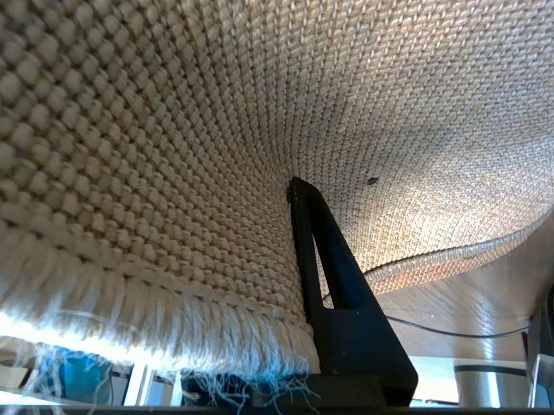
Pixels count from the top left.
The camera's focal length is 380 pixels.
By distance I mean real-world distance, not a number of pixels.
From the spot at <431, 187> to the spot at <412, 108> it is 4.3cm.
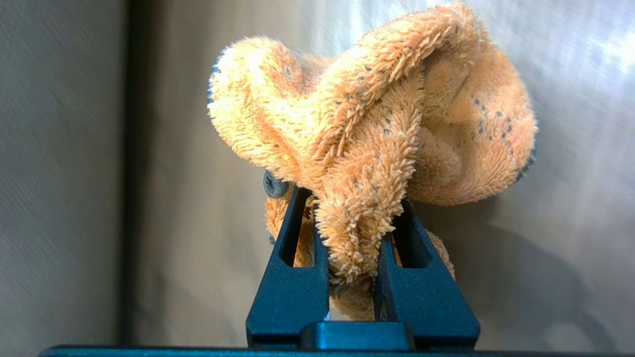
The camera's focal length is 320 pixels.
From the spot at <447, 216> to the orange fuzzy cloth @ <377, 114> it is 9.3cm.
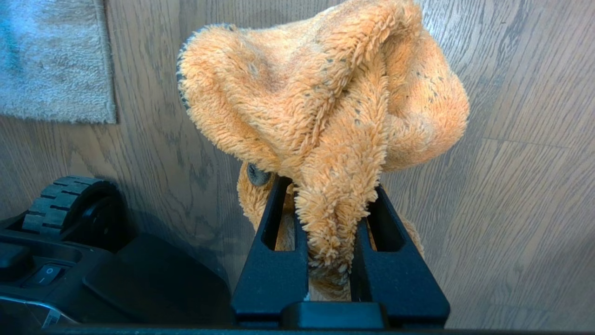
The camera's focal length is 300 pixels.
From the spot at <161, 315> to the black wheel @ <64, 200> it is 19.7cm.
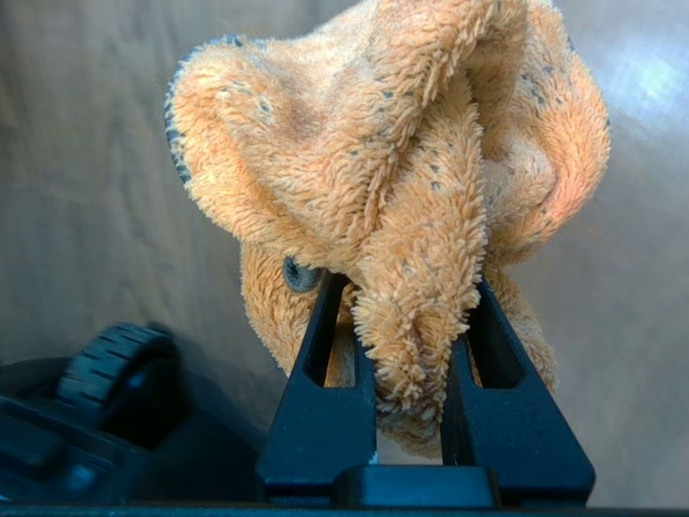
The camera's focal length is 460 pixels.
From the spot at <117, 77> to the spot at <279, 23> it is 17.6cm.
